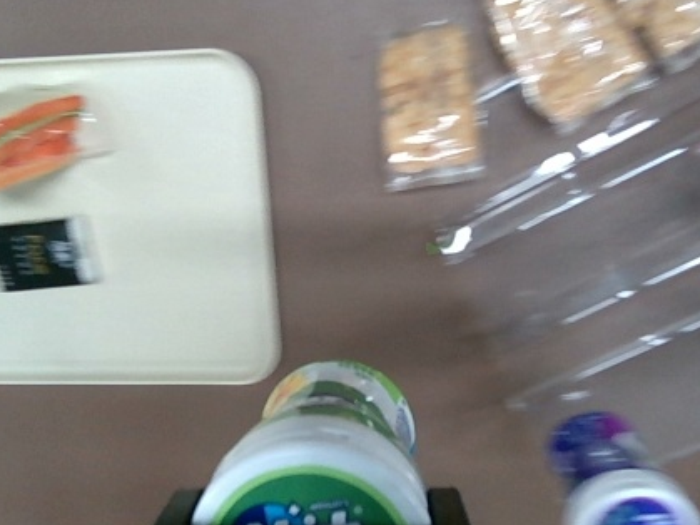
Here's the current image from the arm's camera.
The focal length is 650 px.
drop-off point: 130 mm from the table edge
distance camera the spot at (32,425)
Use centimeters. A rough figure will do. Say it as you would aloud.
fifty-eight centimetres
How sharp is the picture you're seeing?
Somewhat blurry
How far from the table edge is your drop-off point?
The drop-off point is 130 mm from the table edge.
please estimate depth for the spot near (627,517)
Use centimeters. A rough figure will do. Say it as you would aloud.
twenty-nine centimetres
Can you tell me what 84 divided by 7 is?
84 divided by 7 is 12.
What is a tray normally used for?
Holding or carrying items
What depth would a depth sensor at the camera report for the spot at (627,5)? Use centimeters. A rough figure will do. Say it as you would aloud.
forty-two centimetres
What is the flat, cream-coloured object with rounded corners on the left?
It is a tray.
